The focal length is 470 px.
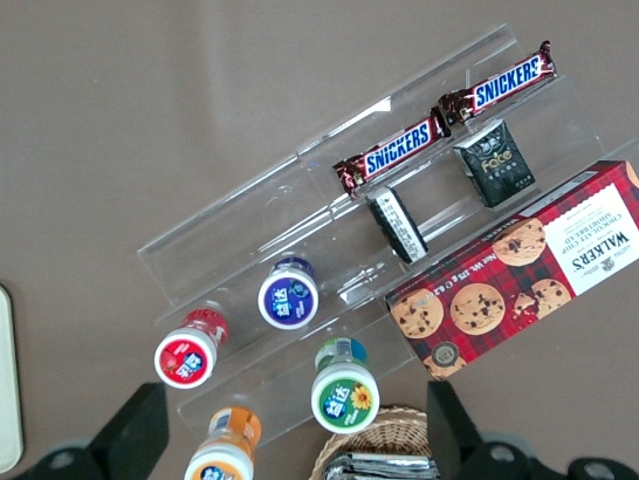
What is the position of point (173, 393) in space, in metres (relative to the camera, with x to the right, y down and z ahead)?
(-0.188, 0.199, 0.615)

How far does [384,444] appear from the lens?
0.62 metres

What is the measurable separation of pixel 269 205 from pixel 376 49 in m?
0.23

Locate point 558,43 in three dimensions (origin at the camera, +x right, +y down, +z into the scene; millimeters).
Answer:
(283, -232, 540)

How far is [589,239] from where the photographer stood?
1.297 ft

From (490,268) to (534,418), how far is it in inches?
12.72

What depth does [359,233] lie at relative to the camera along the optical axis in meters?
0.58

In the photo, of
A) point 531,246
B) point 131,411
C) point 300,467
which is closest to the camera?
point 131,411

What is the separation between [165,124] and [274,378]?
327 mm

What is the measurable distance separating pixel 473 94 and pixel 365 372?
28.2cm

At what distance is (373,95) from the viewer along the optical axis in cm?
55.3

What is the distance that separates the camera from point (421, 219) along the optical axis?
57.8cm

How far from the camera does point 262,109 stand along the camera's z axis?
55.7 centimetres

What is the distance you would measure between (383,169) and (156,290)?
32.6 cm

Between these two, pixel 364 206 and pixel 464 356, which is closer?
pixel 464 356

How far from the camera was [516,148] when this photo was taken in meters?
0.45

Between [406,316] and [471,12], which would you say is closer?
[406,316]

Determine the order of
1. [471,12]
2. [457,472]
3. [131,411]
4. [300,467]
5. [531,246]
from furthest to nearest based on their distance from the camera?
[300,467] > [471,12] > [531,246] > [131,411] > [457,472]

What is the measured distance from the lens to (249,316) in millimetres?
582

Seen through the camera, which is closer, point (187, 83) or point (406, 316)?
point (406, 316)

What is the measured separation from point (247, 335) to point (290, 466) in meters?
0.19

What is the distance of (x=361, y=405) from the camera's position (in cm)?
37.3

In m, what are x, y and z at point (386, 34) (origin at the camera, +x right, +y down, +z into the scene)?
(0.080, -0.243, 0.542)
